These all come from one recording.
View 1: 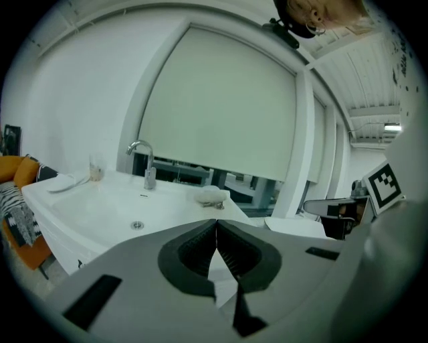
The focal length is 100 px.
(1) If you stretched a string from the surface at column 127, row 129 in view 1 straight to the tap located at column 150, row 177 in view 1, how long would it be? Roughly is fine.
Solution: 0.41 m.
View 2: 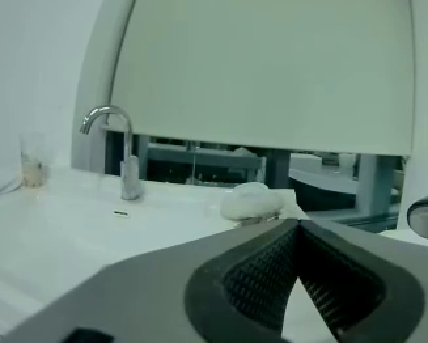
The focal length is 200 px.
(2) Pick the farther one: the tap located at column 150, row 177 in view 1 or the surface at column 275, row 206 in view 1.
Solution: The surface at column 275, row 206 in view 1.
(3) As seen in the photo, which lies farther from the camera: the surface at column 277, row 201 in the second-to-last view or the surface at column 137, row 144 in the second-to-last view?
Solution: The surface at column 277, row 201 in the second-to-last view.
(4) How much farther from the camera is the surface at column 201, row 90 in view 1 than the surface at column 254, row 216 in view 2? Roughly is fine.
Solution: 0.17 m.
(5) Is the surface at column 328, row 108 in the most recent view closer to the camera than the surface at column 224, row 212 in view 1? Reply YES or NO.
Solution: NO.
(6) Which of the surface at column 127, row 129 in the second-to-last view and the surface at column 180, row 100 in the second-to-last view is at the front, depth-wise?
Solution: The surface at column 127, row 129 in the second-to-last view.
